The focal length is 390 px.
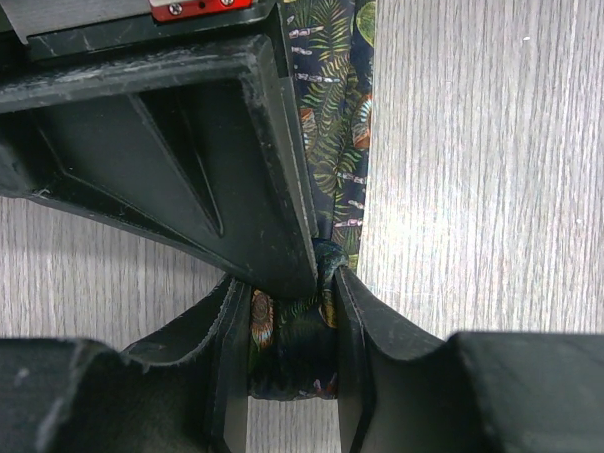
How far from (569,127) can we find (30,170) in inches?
7.22

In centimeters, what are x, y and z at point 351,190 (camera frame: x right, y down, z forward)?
(1.9, -1.4, 15.2)

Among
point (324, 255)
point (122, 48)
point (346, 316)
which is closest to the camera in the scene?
point (122, 48)

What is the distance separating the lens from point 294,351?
0.131 m

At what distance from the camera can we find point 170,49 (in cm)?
7.3

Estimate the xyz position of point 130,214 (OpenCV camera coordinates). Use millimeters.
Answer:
(-43, -3, 99)

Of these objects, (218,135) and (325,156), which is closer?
(218,135)

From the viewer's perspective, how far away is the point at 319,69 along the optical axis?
0.143m

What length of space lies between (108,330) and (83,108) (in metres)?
0.101

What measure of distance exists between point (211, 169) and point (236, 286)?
39mm

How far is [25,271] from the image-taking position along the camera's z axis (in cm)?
15.2

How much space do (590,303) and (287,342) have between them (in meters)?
0.127

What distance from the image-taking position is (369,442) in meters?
0.071

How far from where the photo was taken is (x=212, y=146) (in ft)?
0.286

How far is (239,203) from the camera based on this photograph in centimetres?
9.7

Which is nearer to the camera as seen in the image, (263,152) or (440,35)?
(263,152)

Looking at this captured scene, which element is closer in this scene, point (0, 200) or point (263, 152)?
point (263, 152)

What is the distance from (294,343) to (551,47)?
15.2 centimetres

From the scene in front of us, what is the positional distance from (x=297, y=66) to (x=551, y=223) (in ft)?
0.388

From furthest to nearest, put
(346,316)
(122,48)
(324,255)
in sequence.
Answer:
1. (324,255)
2. (346,316)
3. (122,48)

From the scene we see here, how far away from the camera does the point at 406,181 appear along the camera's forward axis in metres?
0.155

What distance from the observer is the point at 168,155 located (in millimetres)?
85

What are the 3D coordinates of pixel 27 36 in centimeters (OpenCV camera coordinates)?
(-5.3, -3.6, 7.4)
